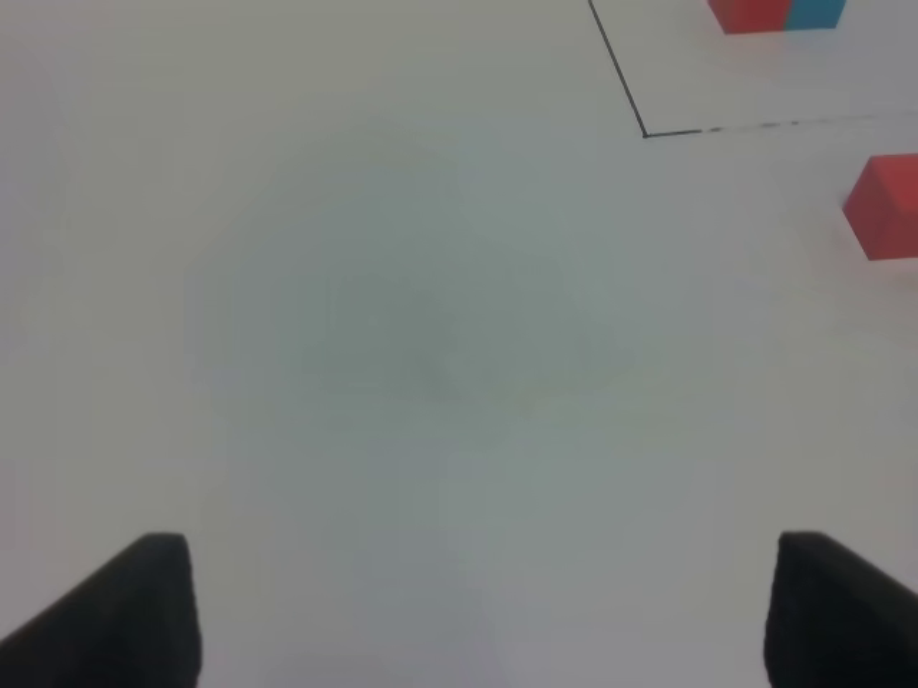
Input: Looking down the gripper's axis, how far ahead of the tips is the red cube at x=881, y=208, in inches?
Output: 13.7 inches
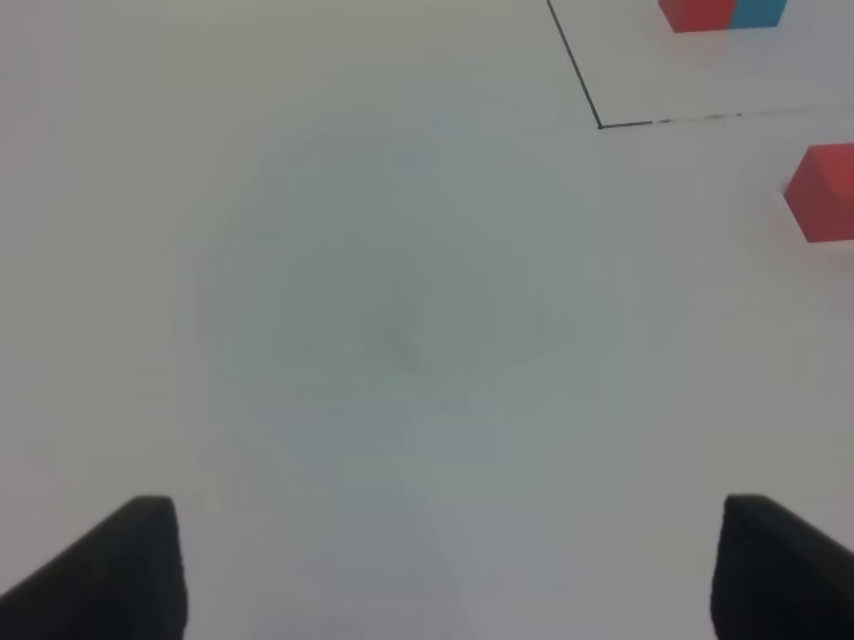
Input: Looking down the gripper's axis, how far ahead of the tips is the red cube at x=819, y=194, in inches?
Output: 13.6 inches
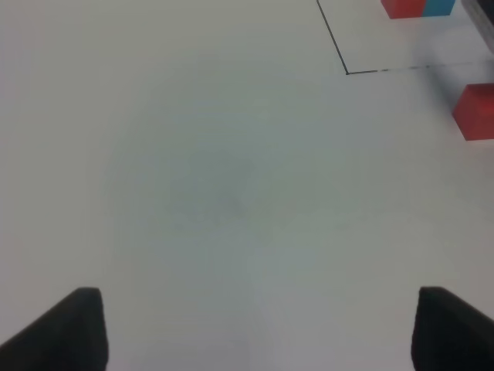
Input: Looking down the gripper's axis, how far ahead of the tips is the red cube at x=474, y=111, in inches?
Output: 13.6 inches
